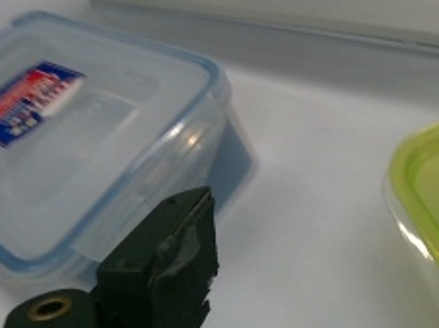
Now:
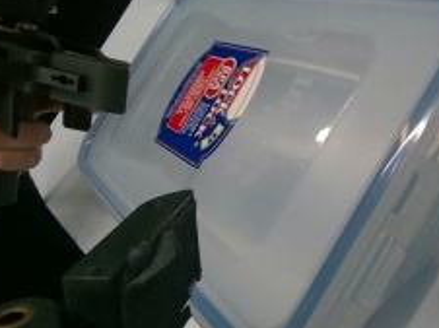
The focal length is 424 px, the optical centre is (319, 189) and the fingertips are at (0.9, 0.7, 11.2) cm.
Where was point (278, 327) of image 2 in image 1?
[46, 251]
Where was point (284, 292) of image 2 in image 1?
[56, 229]
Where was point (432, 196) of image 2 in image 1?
[176, 179]
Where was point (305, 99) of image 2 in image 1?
[104, 110]
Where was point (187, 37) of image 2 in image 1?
[17, 52]
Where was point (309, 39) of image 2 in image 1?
[115, 72]
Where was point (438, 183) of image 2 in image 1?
[180, 170]
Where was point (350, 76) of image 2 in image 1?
[137, 100]
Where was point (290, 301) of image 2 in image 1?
[58, 236]
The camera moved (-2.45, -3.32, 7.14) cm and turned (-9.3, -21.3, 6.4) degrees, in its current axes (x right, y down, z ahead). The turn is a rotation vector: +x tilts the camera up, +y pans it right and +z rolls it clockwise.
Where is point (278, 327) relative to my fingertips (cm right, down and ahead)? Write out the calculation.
Same point in image 1: (46, 251)
Lens distortion: small
With the camera's turn undone = (46, 251) rotated by (9.3, 21.3, -6.4) degrees = (238, 195)
Disparity in y = 195 - 327 = -132 px
Pixels from centre = 195 - 189 = 6 px
Depth = (focal length · move down - pixels from centre · move ahead) / disparity = (424 · (-3.32) - 6 · 7.14) / (-132) = (-1407.68 - 42.84) / (-132) = -1450.52 / (-132) = 11.0 cm
Right of the camera = (x - centre x) · depth / focal length = (278 - 319) · 11.0 / 424 = -1.1 cm
Down from the camera = (y - centre y) · depth / focal length = (327 - 189) · 11.0 / 424 = 3.6 cm
Offset = (right, down, depth) - fingertips = (-1.1, 3.6, 11.0) - (0.9, 0.7, 11.2) = (-2.0, 2.9, -0.2) cm
Between the fingers? no
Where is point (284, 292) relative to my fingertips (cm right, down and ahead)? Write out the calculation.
Same point in image 1: (56, 229)
Lens distortion: small
With the camera's turn undone = (56, 229) rotated by (9.3, 21.3, -6.4) degrees = (243, 176)
Disparity in y = 176 - 292 = -116 px
Pixels from centre = 176 - 189 = -13 px
Depth = (focal length · move down - pixels from centre · move ahead) / disparity = (424 · (-3.32) - (-13) · 7.14) / (-116) = (-1407.68 - (-92.82)) / (-116) = -1314.86 / (-116) = 11.3 cm
Right of the camera = (x - centre x) · depth / focal length = (284 - 319) · 11.3 / 424 = -0.9 cm
Down from the camera = (y - centre y) · depth / focal length = (292 - 189) · 11.3 / 424 = 2.7 cm
Offset = (right, down, depth) - fingertips = (-0.9, 2.7, 11.3) - (0.9, 0.7, 11.2) = (-1.8, 2.0, 0.1) cm
Between the fingers? no
